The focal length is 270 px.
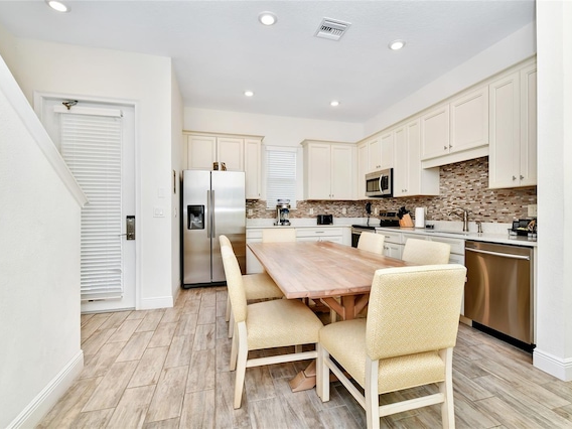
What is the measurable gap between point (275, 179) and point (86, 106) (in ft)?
9.62

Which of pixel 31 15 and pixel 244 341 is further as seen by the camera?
pixel 31 15

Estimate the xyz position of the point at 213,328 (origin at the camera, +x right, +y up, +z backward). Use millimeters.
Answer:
(-688, -1099, -2658)

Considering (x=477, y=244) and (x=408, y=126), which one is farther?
(x=408, y=126)

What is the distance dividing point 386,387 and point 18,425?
1704 millimetres

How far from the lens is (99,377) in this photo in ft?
6.27

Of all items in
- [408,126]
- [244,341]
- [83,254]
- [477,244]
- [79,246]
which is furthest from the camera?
[408,126]

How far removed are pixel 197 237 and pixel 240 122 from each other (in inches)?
86.5

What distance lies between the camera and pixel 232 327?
237 centimetres

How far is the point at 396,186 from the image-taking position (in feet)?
13.3

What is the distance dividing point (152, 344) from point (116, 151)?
2.14 meters

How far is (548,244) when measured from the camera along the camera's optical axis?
186 centimetres

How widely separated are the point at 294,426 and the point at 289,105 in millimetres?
4296

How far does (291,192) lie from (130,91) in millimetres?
2973

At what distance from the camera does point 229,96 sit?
421 centimetres

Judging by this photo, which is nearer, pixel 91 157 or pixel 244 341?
pixel 244 341

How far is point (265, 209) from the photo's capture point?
16.7ft

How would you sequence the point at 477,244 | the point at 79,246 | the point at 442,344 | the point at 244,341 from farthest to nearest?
the point at 477,244
the point at 79,246
the point at 244,341
the point at 442,344

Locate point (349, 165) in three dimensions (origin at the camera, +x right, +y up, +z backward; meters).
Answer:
(1.23, 0.94, -5.16)

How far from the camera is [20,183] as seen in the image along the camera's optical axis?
1.39 metres

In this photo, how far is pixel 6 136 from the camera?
130cm

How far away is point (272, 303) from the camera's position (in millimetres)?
1933

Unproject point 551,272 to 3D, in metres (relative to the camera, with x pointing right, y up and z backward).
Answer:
(1.87, -0.41, -1.84)
